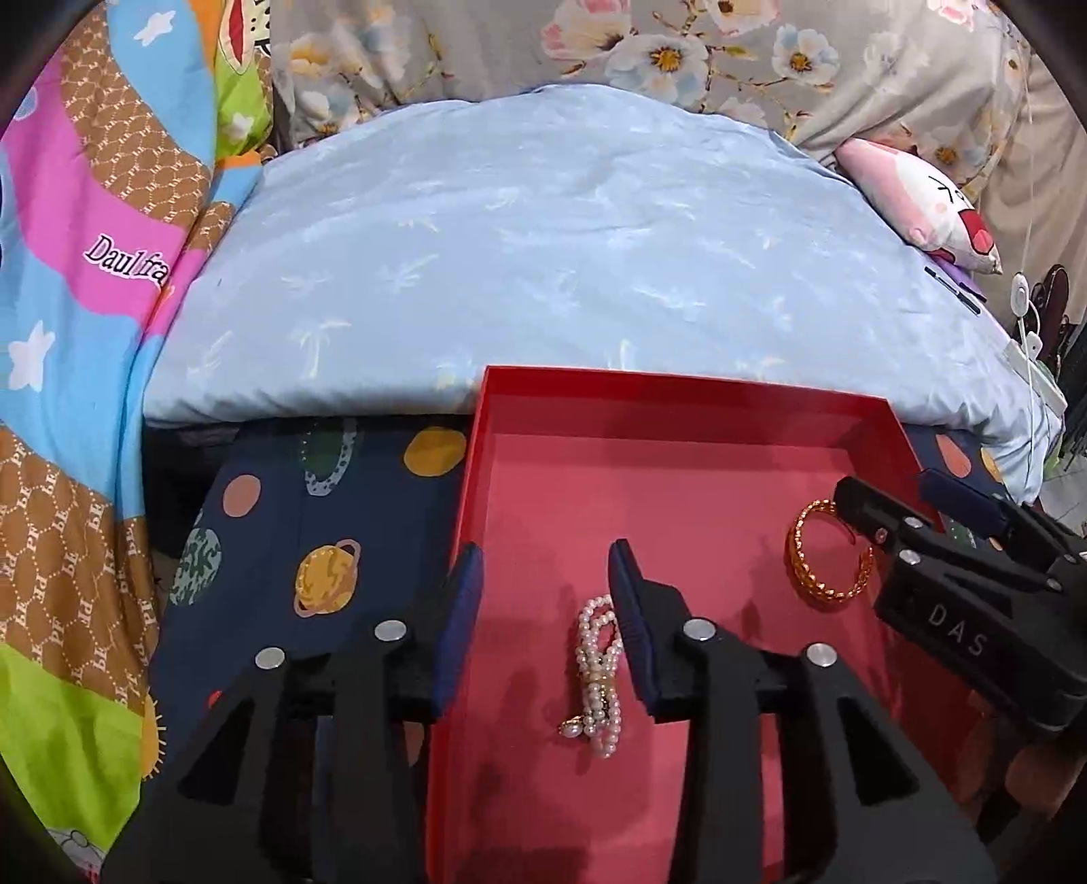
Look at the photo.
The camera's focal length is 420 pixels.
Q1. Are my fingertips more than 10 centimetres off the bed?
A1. no

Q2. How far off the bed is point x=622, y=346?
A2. about 3.3 centimetres

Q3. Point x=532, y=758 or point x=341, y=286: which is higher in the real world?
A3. point x=341, y=286

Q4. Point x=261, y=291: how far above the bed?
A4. about 4.9 centimetres

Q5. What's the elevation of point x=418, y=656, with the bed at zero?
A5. about 9.4 centimetres

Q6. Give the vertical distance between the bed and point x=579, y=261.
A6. about 3.6 centimetres

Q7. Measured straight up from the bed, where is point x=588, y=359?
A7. about 3.3 centimetres

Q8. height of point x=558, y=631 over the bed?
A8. about 0.0 centimetres

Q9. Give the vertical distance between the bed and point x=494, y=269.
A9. about 3.8 centimetres

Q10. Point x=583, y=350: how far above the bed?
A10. about 3.3 centimetres

